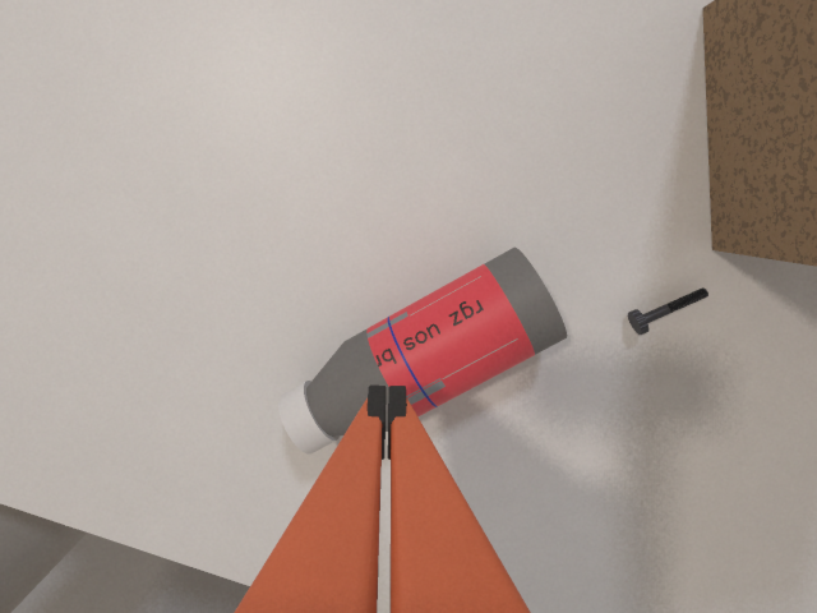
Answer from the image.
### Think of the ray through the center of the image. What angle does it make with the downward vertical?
12°.

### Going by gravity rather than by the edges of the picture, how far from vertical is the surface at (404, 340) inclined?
49°.

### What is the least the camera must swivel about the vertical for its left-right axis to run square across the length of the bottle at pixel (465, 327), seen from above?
64°.

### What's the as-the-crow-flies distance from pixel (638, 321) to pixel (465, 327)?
91 mm.

